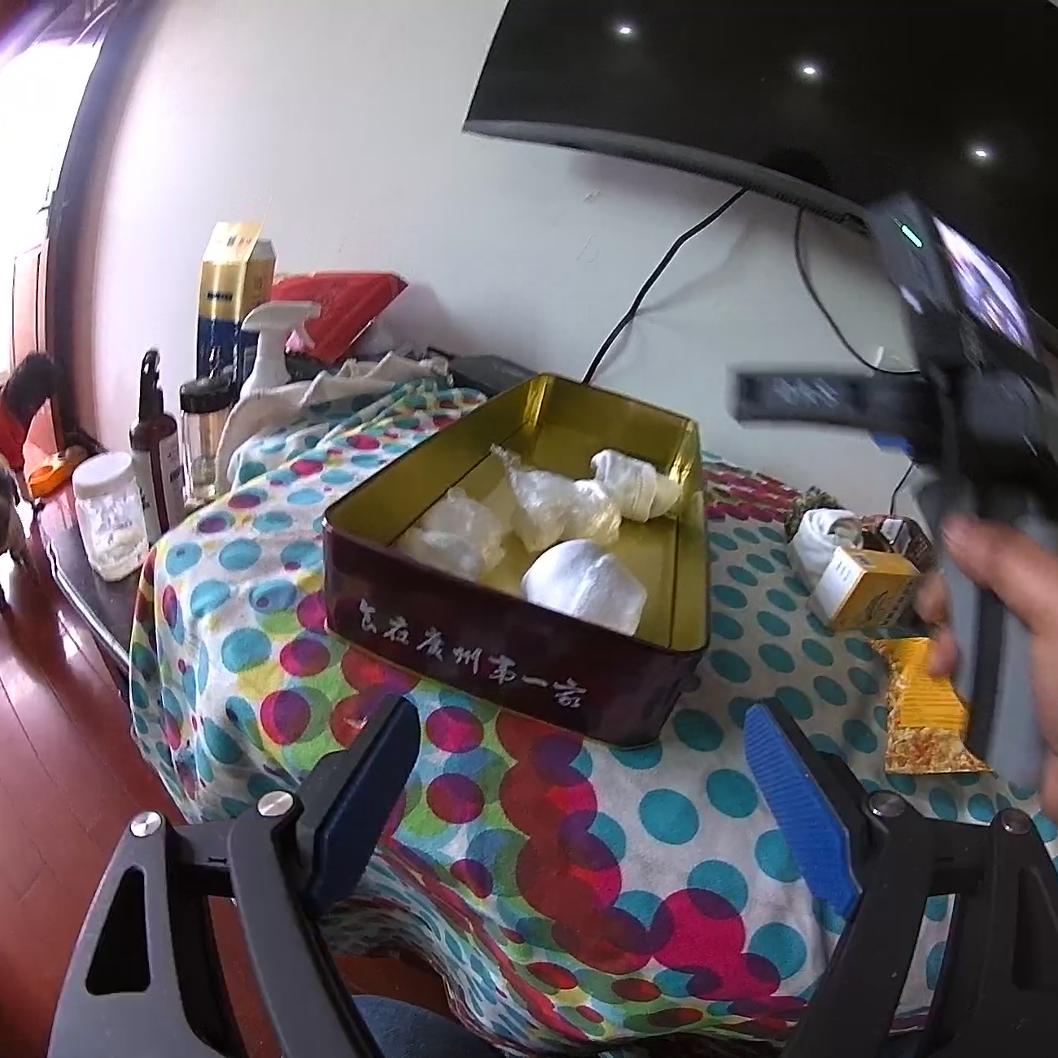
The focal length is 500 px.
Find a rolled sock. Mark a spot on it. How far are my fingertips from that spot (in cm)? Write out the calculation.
Where the fingertips would meet: at (579, 691), depth ≈ 13.1 cm
Rolled sock: at (630, 489), depth ≈ 33.3 cm
Ahead = object depth − fingertip depth = 33.3 − 13.1 = 20.2 cm
Right of the fingertips ≈ 3.4 cm
Down from the fingertips ≈ -8.3 cm
Distance = √(ahead² + right² + down²) = √(20.2² + 3.4² + (-8.3)²) = 22.1 cm
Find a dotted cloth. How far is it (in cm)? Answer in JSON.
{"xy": [671, 815], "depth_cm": 17.1}
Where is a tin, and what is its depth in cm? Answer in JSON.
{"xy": [508, 644], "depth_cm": 17.4}
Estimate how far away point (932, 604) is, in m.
0.16
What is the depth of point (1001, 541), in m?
0.10
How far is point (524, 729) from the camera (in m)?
0.19
